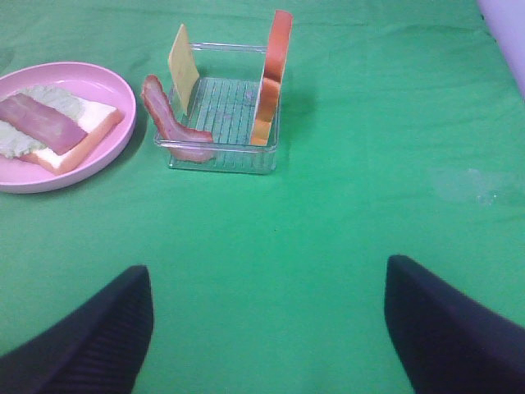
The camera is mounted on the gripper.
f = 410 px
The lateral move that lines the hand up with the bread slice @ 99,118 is 183 mm to the left.
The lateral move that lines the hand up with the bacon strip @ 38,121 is 247 mm to the left.
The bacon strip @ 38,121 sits 472 mm from the camera.
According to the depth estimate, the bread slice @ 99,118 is 484 mm from the camera.
